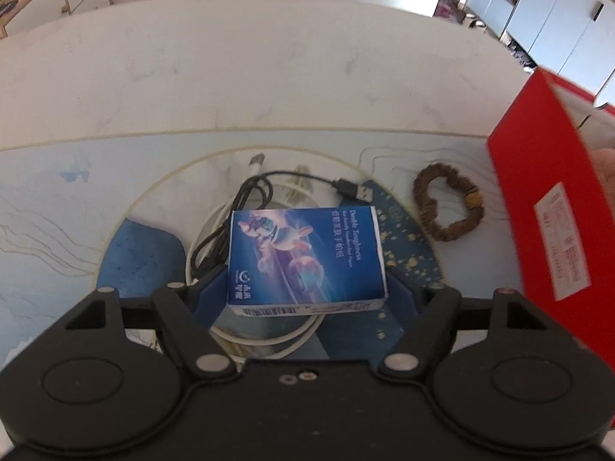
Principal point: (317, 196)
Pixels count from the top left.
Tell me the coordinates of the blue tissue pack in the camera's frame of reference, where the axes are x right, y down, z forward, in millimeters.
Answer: (-6, 29, 134)
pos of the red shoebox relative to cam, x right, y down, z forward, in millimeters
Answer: (177, 42, 158)
